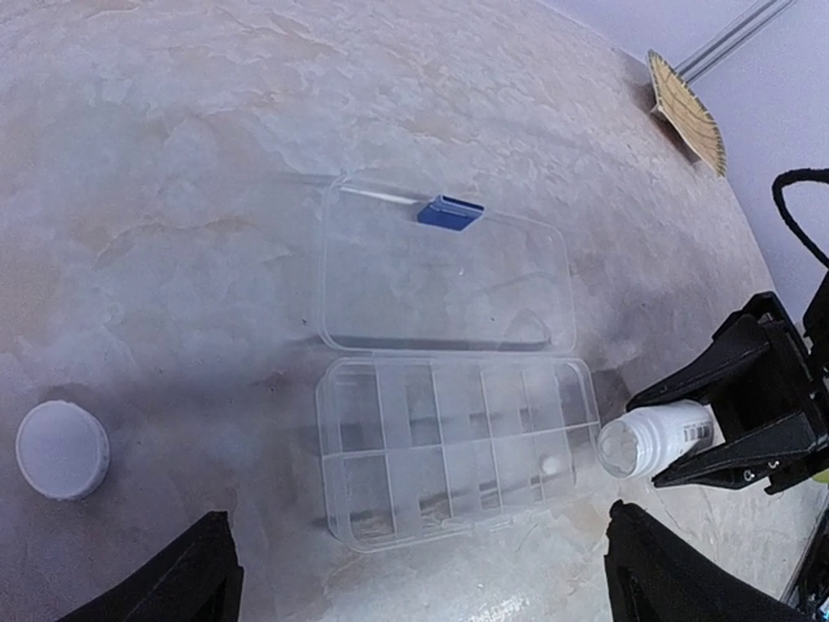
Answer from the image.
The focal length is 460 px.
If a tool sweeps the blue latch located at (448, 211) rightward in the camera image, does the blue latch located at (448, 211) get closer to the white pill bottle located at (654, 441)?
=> yes
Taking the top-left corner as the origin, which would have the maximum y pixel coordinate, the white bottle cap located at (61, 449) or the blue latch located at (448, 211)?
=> the white bottle cap
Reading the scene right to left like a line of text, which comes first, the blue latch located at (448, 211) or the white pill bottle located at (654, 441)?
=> the white pill bottle
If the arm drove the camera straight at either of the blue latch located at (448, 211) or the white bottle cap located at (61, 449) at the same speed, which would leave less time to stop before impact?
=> the white bottle cap
